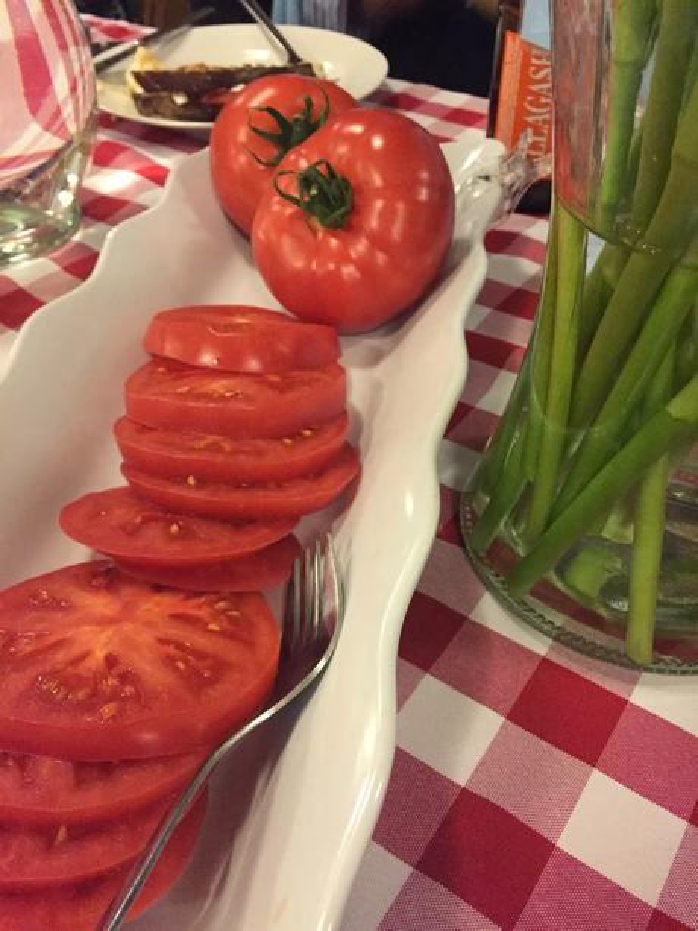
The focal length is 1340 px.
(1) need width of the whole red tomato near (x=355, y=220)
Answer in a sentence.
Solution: It's about 8.3cm across.
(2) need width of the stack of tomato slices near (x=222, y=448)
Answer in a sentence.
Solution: It's about 8.7cm across.
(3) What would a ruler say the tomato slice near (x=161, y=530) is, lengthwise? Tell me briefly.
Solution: About 8.2cm, I think.
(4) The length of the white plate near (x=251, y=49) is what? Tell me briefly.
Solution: Around 19.0cm long.
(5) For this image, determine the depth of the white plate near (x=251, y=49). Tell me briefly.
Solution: 90.3cm, roughly.
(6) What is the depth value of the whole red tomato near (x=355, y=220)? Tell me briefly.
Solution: Depth: 59.7cm.
